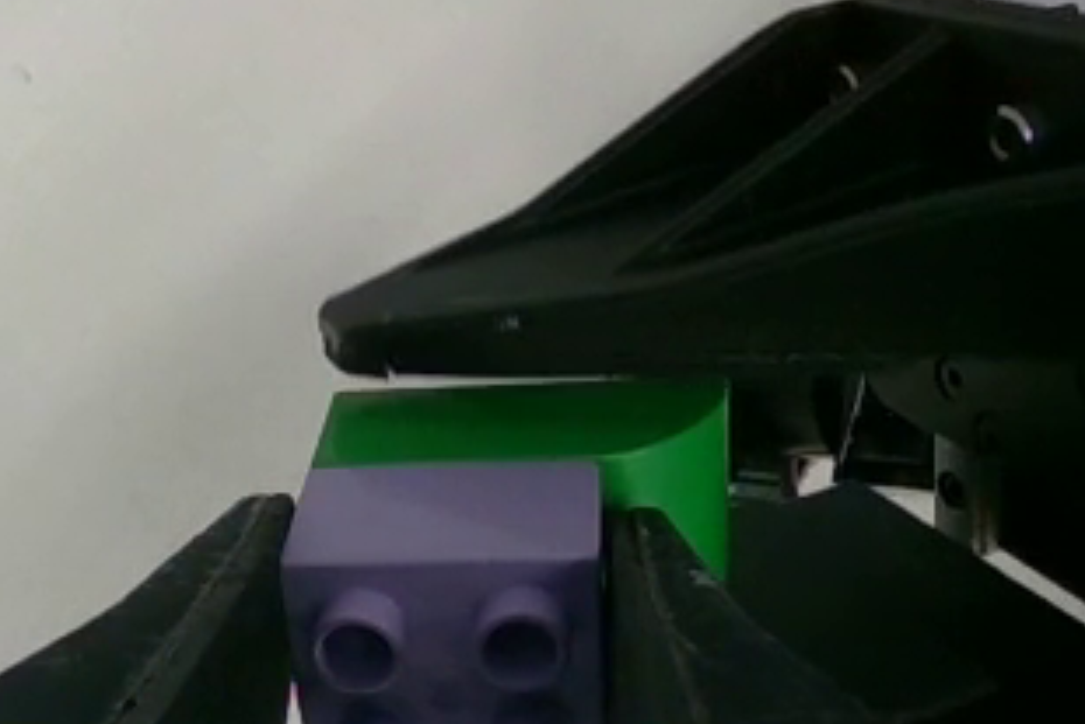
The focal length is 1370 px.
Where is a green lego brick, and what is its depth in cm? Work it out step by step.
Position in the image: (652, 435)
Edge pixels: (383, 389), (725, 480)
Apparent span = sqrt((725 - 383)^2 + (480 - 389)^2) = 354 px
Actual span: about 4.1 cm
Depth = focal length * actual span / apparent span = 1370 * 4.1 / 354 = 15.9 cm
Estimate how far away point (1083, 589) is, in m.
0.172
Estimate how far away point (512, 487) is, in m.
0.142
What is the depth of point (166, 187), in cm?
37.6
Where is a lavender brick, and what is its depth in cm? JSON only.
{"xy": [442, 585], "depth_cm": 13.1}
